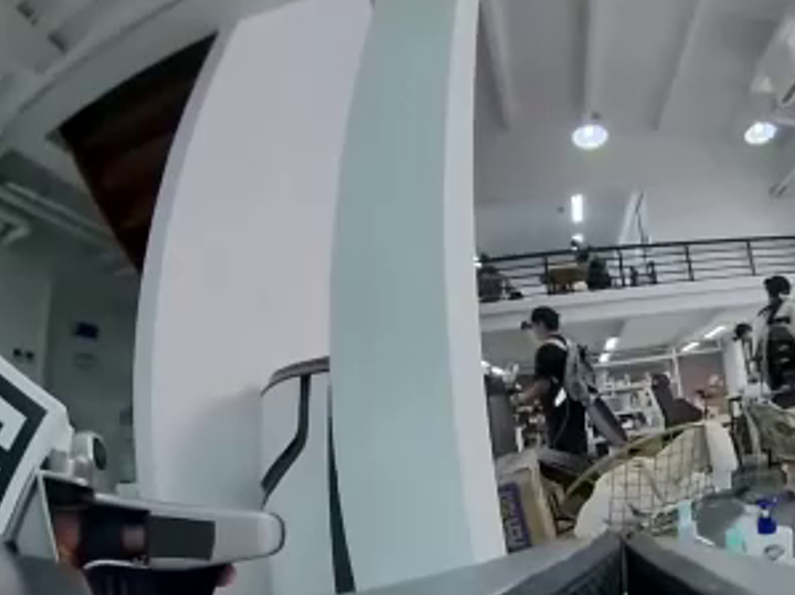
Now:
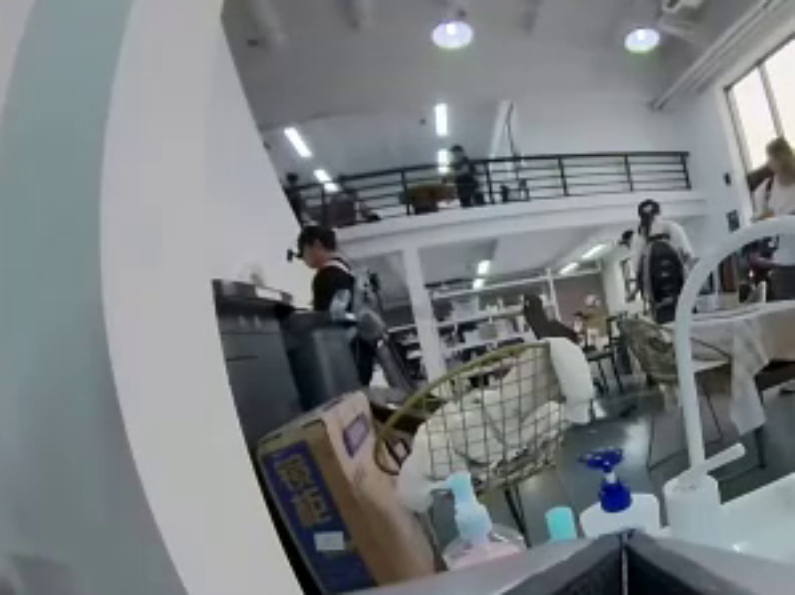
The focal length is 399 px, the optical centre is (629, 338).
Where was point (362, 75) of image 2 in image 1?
[511, 170]
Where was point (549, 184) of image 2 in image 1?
[675, 269]
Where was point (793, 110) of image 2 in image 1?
out of view
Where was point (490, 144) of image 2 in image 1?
[620, 232]
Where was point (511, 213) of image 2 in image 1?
[640, 295]
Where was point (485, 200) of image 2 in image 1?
[616, 283]
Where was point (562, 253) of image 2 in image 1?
[685, 333]
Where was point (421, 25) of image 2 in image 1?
[561, 127]
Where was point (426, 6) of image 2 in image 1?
[565, 110]
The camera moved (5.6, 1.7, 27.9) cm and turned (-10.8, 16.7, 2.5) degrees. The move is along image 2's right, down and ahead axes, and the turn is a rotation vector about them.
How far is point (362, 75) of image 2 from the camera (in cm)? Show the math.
Match in image 1: (511, 170)
Lens distortion: too large to triangulate
Estimated depth ~ 428.1 cm
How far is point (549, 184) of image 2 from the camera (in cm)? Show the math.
Match in image 1: (675, 269)
Lens distortion: small
With the camera's turn undone = (675, 269) rotated by (10.8, -16.7, -2.5) degrees = (552, 187)
Disparity in x = 552 - 549 = 3 px, too small to triangulate
Estimated depth ~ 568.6 cm
